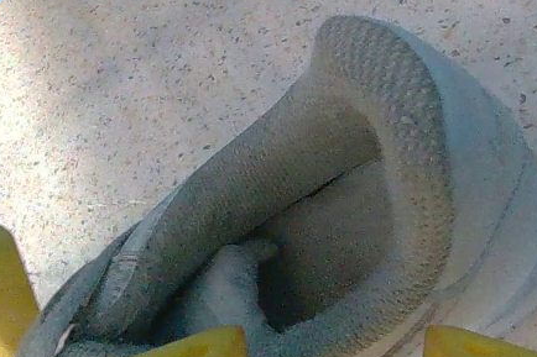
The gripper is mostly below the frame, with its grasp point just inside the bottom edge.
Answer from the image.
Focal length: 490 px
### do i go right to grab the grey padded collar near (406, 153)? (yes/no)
yes

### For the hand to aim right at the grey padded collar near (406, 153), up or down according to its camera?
up

